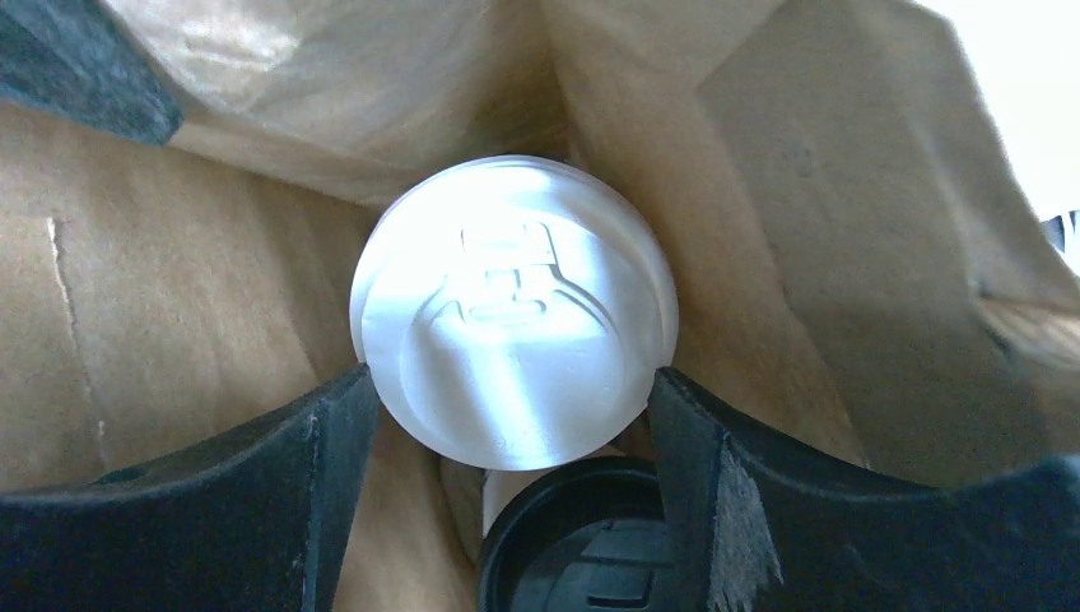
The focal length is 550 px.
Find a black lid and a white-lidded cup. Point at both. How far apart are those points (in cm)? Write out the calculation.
Black lid: pixel (575, 555), depth ≈ 16.5 cm
White-lidded cup: pixel (515, 309), depth ≈ 13.6 cm
Gap in the image plane ≈ 7.5 cm
Depth gap = 16.5 - 13.6 = 2.9 cm
Total distance = sqrt(gap in the image plane^2 + depth gap^2) = sqrt(7.5^2 + 2.9^2) = 8.0 cm
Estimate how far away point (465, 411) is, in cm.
14.6
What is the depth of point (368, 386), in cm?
13.8
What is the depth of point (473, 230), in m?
0.13
